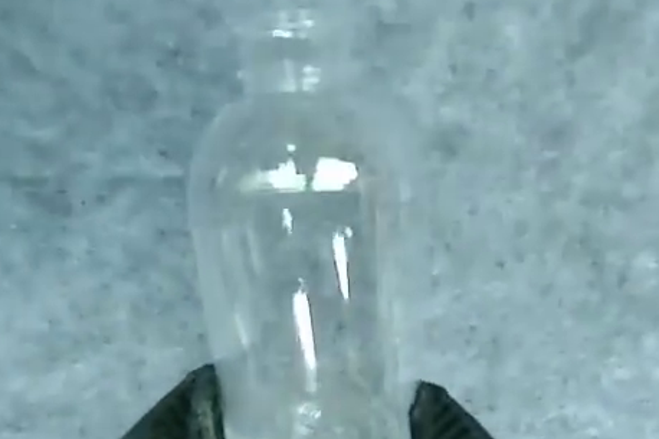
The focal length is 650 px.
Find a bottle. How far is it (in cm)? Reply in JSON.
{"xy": [294, 183], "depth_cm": 12.1}
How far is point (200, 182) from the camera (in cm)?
12.9
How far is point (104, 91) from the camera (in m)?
0.125
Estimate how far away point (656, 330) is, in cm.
14.2
